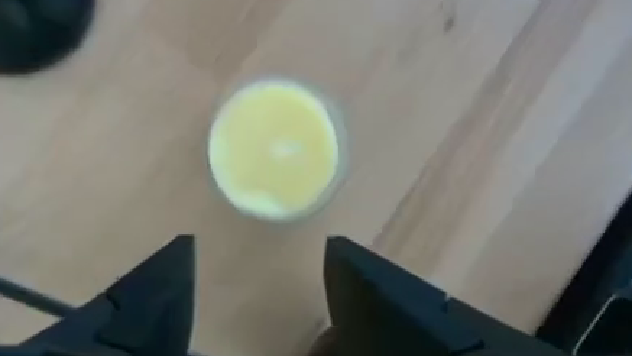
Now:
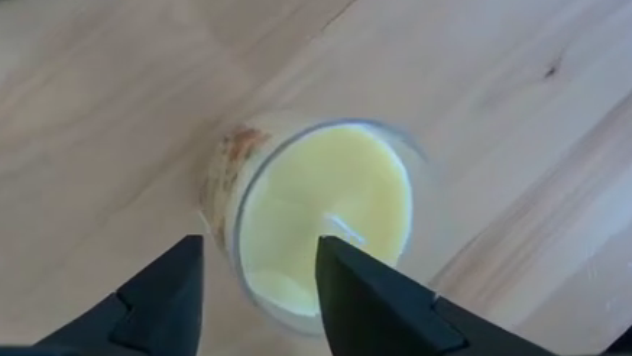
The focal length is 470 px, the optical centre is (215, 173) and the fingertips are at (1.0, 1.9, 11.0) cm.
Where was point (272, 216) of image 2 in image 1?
[235, 157]
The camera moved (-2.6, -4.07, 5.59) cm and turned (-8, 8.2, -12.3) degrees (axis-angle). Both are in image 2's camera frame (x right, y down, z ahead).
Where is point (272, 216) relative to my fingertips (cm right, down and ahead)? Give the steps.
Match in image 1: (235, 157)
Lens distortion: small
Without the rotation = (235, 157) rotated by (8, -8.2, 12.3) degrees = (178, 88)
Parallax in y = 88 − 216 = -128 px
Pixels from centre = 88 − 173 = -85 px
Depth = (focal length × move down − pixels from centre × move ahead) / parallax = (470 × (-4.07) − (-85) × 5.59) / (-128) = (-1912.9 − (-475.15)) / (-128) = -1437.75 / (-128) = 11.2 cm
Right of the camera = (x − centre x) × depth / focal length = (272 − 215) × 11.2 / 470 = 1.4 cm
Down from the camera = (y − centre y) × depth / focal length = (216 − 173) × 11.2 / 470 = 1.0 cm
Offset = (right, down, depth) − fingertips = (1.4, 1.0, 11.2) − (1.0, 1.9, 11.0) = (0.4, -0.9, 0.2) cm
Would closing now pinch that exact spot? maybe
